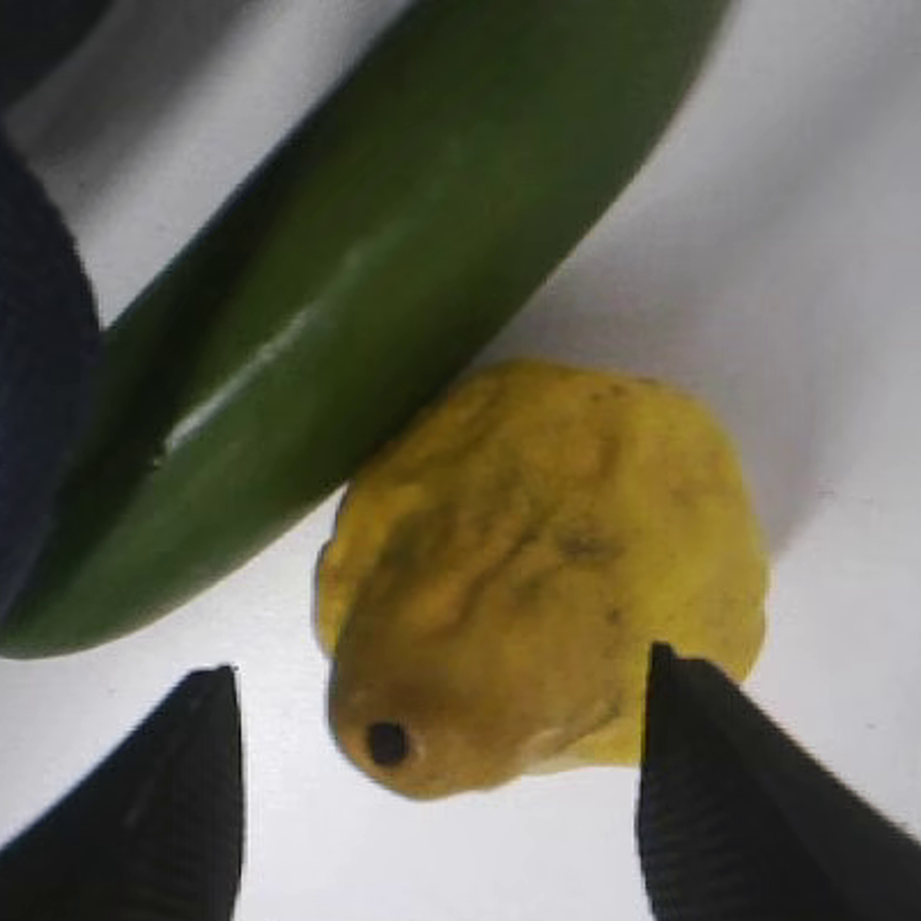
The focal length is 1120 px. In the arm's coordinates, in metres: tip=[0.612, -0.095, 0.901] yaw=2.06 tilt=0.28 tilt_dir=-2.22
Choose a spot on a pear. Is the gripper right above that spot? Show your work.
Pear: pixel (554, 577)
Going straight down, the gripper lands at: (457, 686)
Error right in the image ~ 0.013 m
Error up in the image ~ 0.011 m
Image right, in the arm's axes = (cos(yaw), sin(yaw)) = (cos(2.06), sin(2.06)) = (-0.470, 0.883)
Image up, in the arm's axes = (-sin(yaw), cos(yaw)) = (-0.883, -0.470)
Move = error right * image right + error up * image up = 0.013 * (-0.470, 0.883) + 0.011 * (-0.883, -0.470) = (-0.016, 0.006) m
Target = tip + move = (0.612, -0.095) + (-0.016, 0.006) = (0.596, -0.089) m
Length of the move = sqrt((-0.016)**2 + 0.006**2) = 0.017 m
Lined up (within 0.02 m)? 0.017 < 0.02, so yes
